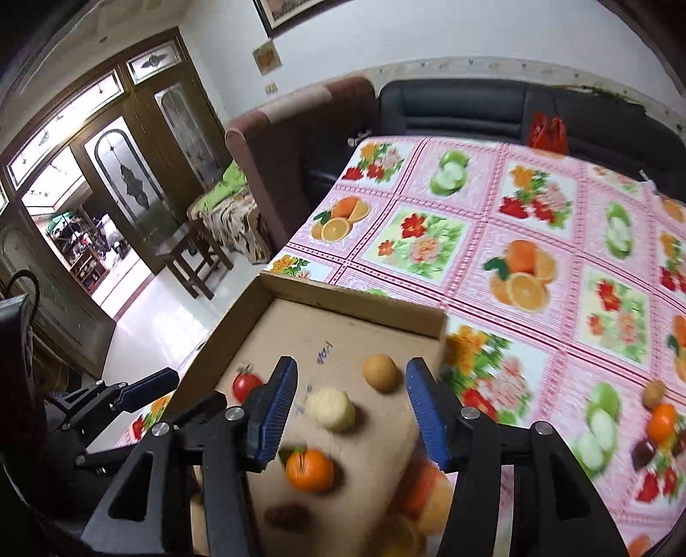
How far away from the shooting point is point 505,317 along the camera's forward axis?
0.205m

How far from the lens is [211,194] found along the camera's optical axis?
6.293ft

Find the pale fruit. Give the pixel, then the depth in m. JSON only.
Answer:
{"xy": [330, 409], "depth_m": 0.166}

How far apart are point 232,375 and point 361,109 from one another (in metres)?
1.624

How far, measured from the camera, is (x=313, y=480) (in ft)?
0.459

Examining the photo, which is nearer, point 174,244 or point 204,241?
point 174,244

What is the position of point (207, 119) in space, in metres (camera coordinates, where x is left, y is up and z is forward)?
(1.658, 2.047, 2.229)

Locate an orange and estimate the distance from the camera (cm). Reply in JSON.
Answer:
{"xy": [308, 469], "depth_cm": 14.3}

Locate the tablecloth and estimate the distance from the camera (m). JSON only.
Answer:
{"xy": [528, 240], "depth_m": 0.238}

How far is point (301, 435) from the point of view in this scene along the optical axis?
0.187 meters

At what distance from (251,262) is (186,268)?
0.478 meters

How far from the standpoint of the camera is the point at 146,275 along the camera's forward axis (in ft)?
8.114

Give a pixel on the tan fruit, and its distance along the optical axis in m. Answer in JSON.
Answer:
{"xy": [381, 373], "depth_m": 0.190}

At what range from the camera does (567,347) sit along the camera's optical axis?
167 mm

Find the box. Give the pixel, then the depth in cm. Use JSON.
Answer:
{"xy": [356, 300], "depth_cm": 22.7}

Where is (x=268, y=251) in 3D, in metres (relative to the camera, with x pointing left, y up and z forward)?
(0.497, 0.267, 1.540)

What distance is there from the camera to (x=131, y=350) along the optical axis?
1.642 m

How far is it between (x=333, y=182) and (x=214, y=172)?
2.362m

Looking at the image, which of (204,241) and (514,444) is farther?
(204,241)

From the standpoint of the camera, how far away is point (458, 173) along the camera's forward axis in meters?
0.305

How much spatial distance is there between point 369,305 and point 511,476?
7.14 inches
